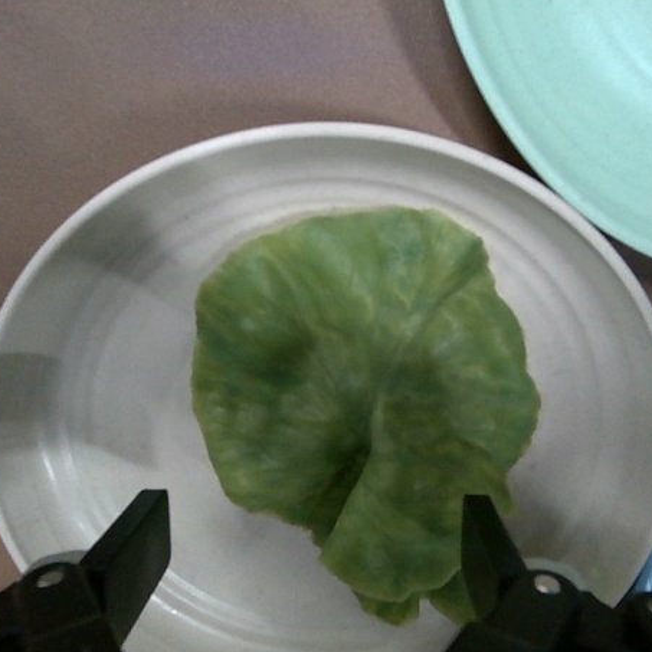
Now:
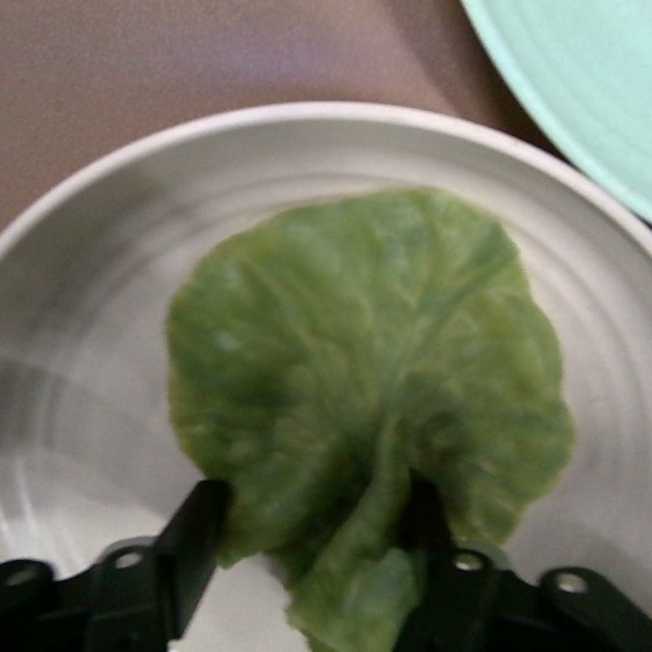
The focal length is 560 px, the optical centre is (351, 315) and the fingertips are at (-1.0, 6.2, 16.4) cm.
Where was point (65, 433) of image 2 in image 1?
[101, 398]
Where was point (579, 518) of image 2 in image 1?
[545, 474]
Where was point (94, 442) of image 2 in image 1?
[125, 405]
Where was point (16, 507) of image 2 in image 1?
[60, 460]
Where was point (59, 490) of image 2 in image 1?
[95, 447]
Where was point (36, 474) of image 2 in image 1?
[76, 433]
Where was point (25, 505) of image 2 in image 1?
[67, 459]
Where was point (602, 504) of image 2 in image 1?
[564, 461]
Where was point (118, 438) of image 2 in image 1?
[146, 401]
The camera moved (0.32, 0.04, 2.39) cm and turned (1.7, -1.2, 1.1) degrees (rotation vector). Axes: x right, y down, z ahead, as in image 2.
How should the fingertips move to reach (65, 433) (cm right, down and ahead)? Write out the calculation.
Same point in image 1: (101, 398)
Lens distortion: small
Without the rotation = (101, 398) rotated by (-1.7, 1.2, -1.1) degrees = (116, 419)
Disparity in x = 116 - 65 = 51 px
Pixels from centre = 116 - 351 = -235 px
Depth = (focal length * move right - pixels from centre * move ahead) / disparity = (560 * 0.32 - (-235) * 2.39) / 51 = (179.2 - (-561.65)) / 51 = 740.85 / 51 = 14.5 cm
Right of the camera = (x - centre x) * depth / focal length = (65 - 351) * 14.5 / 560 = -7.4 cm
Down from the camera = (y - centre y) * depth / focal length = (433 - 315) * 14.5 / 560 = 3.1 cm
From the fingertips = (right, down, depth) - fingertips = (-7.4, 3.1, 14.5) - (-1.0, 6.2, 16.4) = (-6.4, -3.1, -1.9) cm
If I closed now, would that point be between the fingertips? no
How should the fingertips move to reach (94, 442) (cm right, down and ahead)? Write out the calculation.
Same point in image 1: (125, 405)
Lens distortion: small
Without the rotation = (125, 405) rotated by (-1.7, 1.2, -1.1) degrees = (139, 426)
Disparity in x = 139 - 94 = 45 px
Pixels from centre = 139 - 351 = -212 px
Depth = (focal length * move right - pixels from centre * move ahead) / disparity = (560 * 0.32 - (-212) * 2.39) / 45 = (179.2 - (-506.68)) / 45 = 685.88 / 45 = 15.2 cm
Right of the camera = (x - centre x) * depth / focal length = (94 - 351) * 15.2 / 560 = -7.0 cm
Down from the camera = (y - centre y) * depth / focal length = (442 - 315) * 15.2 / 560 = 3.4 cm
From the fingertips = (right, down, depth) - fingertips = (-7.0, 3.4, 15.2) - (-1.0, 6.2, 16.4) = (-6.0, -2.8, -1.2) cm
If I closed now, would that point be between the fingertips? no
